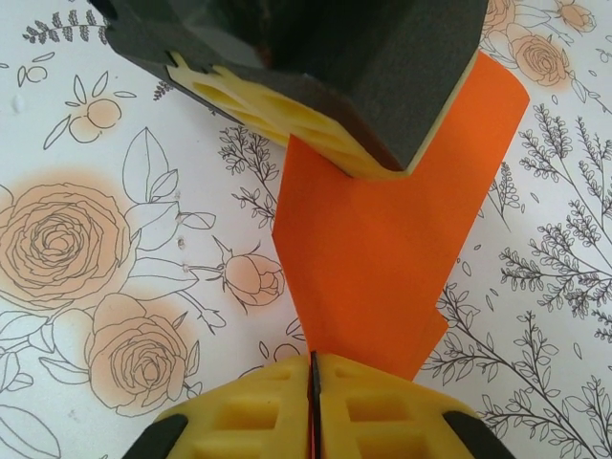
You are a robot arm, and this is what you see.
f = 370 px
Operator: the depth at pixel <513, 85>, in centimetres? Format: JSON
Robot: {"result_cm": 16}
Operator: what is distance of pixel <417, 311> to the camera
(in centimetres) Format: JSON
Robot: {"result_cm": 12}
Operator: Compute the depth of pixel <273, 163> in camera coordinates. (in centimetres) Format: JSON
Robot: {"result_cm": 13}
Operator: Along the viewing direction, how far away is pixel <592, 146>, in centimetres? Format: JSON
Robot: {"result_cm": 16}
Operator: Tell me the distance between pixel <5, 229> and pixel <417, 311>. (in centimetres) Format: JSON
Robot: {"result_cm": 13}
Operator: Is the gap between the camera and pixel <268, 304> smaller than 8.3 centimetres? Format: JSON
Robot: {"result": false}
